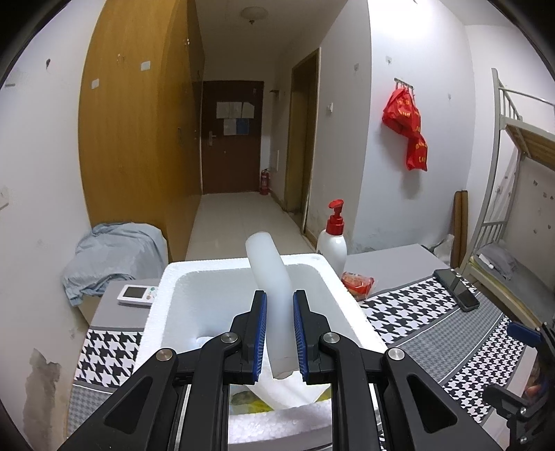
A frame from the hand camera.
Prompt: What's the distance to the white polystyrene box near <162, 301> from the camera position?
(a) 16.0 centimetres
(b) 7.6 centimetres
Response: (a)

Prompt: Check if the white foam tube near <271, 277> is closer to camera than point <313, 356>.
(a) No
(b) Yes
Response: (a)

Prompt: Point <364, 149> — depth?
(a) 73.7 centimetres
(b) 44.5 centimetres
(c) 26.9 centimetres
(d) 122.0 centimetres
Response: (d)

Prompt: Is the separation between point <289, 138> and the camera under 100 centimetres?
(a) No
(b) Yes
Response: (a)

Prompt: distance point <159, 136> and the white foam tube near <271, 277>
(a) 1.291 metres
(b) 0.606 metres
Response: (a)

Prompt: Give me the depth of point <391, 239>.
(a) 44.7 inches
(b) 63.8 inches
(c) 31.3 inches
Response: (b)

